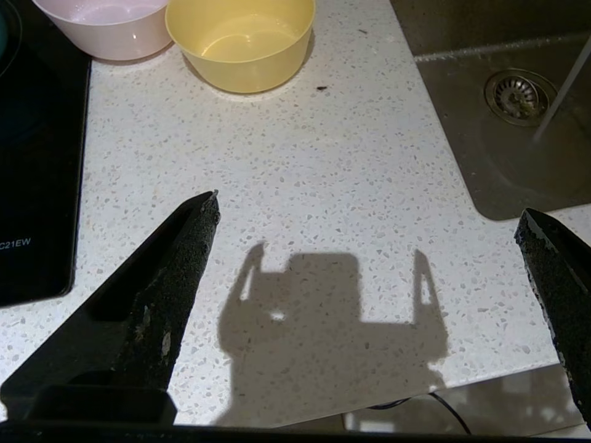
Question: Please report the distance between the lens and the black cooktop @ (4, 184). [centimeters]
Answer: 32.1 centimeters

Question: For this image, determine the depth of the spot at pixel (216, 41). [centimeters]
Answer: 37.2 centimeters

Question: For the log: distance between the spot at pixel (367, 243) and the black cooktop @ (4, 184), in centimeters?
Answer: 27.7 centimeters

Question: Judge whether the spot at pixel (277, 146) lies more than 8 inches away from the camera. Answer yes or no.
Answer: yes

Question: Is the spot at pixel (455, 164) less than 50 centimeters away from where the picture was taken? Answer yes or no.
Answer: yes

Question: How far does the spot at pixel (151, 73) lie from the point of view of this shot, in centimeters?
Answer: 36.5 centimeters

